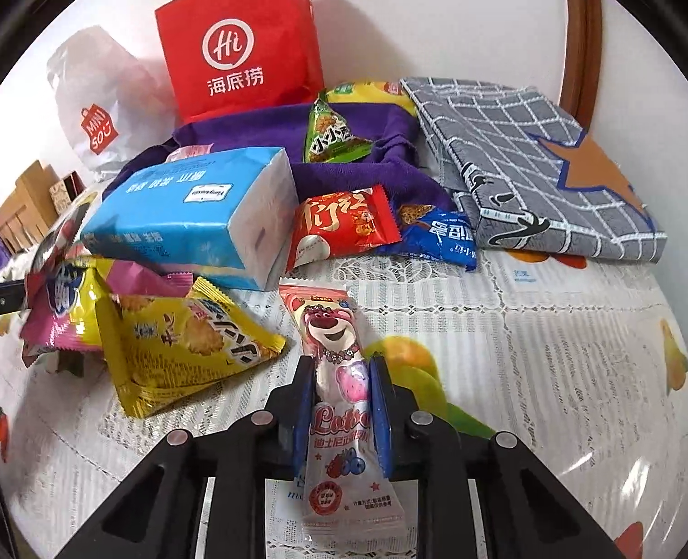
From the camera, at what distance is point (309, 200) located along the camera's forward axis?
177 mm

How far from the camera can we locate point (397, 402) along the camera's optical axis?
0.086 meters

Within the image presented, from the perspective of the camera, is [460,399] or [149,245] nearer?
[460,399]

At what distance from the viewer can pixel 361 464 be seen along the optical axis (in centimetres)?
8.2

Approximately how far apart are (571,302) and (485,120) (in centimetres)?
26.7

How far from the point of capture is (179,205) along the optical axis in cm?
13.1

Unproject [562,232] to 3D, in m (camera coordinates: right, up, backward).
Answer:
(0.150, 0.035, -0.147)

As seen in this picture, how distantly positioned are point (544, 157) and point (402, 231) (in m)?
0.237

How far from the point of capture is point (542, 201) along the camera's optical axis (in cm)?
16.3

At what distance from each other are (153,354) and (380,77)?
1.664ft

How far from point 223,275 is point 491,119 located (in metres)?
0.362

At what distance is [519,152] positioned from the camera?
9.23 inches

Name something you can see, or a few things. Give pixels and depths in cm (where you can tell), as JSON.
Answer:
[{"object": "red packet", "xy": [342, 225], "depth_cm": 15.9}, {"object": "bear packet", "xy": [337, 348], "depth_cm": 11.4}, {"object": "red bag", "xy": [242, 52]}, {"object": "yellow biscuit bag", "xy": [178, 348], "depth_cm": 9.8}]

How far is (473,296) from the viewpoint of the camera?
0.489 feet

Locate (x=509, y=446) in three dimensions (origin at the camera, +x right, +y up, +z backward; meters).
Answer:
(0.047, -0.046, -0.058)

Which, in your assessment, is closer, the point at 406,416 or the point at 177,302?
the point at 406,416

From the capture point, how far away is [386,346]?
0.134 meters

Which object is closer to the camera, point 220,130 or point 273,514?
point 273,514
